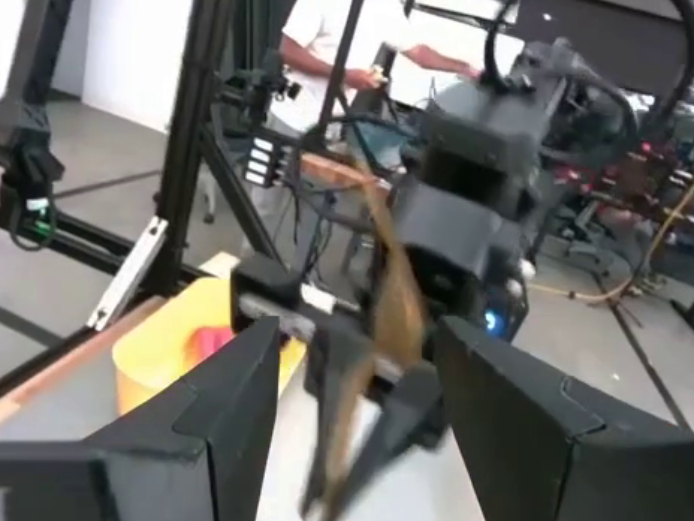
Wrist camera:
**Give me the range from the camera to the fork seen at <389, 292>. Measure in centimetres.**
22.4 cm.

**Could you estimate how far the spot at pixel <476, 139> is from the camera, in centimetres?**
23.6 cm.

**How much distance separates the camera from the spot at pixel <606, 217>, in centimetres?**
407.5 cm.

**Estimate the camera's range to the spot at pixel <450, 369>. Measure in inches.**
3.9 in.

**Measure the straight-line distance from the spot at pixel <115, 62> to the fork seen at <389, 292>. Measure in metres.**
4.995 m.

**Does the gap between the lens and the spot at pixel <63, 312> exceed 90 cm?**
Yes.

